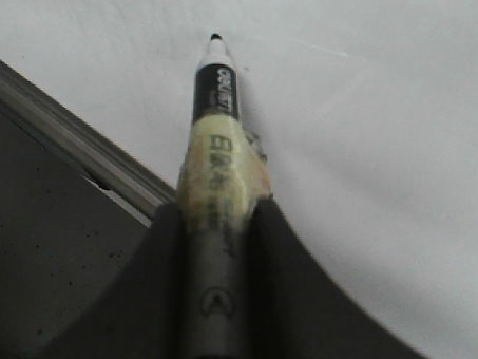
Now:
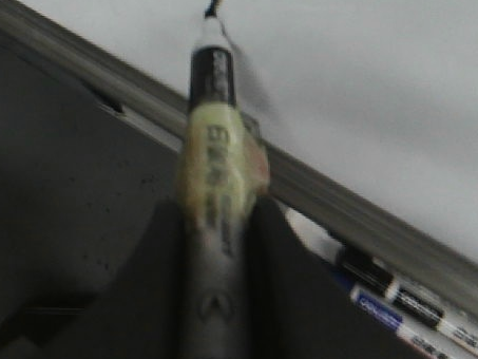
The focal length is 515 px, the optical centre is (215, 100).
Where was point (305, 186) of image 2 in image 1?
hidden
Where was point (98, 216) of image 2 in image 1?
[59, 289]
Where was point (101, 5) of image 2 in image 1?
[137, 113]
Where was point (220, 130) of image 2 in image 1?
moved
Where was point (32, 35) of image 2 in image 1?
[63, 128]
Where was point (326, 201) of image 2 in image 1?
hidden
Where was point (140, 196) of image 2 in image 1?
[106, 271]
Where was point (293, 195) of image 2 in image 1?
hidden
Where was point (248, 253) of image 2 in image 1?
on the gripper
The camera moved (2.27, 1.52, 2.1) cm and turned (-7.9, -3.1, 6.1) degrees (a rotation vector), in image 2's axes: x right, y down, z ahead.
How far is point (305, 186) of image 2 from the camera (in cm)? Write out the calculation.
Same point in image 1: hidden, so can't triangulate
Depth ~ 19.5 cm
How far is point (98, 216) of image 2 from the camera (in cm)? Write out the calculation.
Same point in image 1: (59, 289)
Lens distortion: small
Corrected for the turn = (59, 289) rotated by (7.9, 3.1, -6.1) degrees = (111, 223)
Parallax in x = 111 - 98 = 13 px
Pixels from centre = 111 - 215 = -104 px
Depth = (focal length * move right - pixels from centre * move ahead) / parallax = (515 * 2.27 - (-104) * 2.1) / 13 = (1169.05 - (-218.4)) / 13 = 1387.45 / 13 = 106.7 cm
